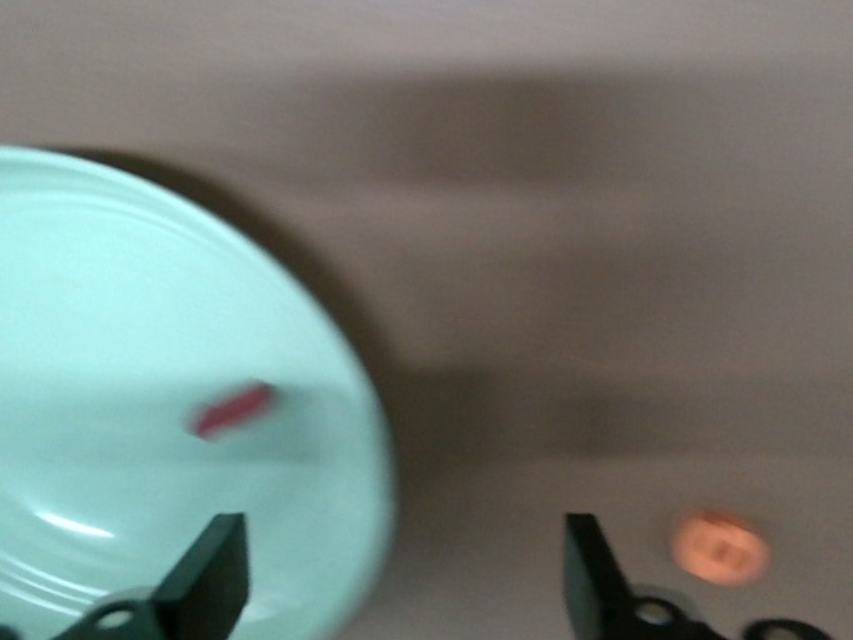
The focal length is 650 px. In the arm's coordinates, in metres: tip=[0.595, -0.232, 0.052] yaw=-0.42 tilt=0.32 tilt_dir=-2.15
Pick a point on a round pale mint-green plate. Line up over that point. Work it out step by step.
Round pale mint-green plate: at (87, 309)
Where the gripper would land: (423, 413)
Gap right in the image ≈ -0.103 m
Gap up in the image ≈ 0.040 m
Image right, in the arm's axes = (cos(yaw), sin(yaw)) = (cos(-0.42), sin(-0.42)) = (0.913, -0.408)
Image up, in the arm's axes = (-sin(yaw), cos(yaw)) = (0.408, 0.913)
Move = gap right × image right + gap up × image up = -0.103 × (0.913, -0.408) + 0.040 × (0.408, 0.913) = (-0.078, 0.079) m
Target = tip + move = (0.595, -0.232) + (-0.078, 0.079) = (0.517, -0.153) m
Length of the move = √((-0.078)² + 0.079²) = 0.111 m
Already lined up (within 0.02 m)? 0.111 ≥ 0.02, so no
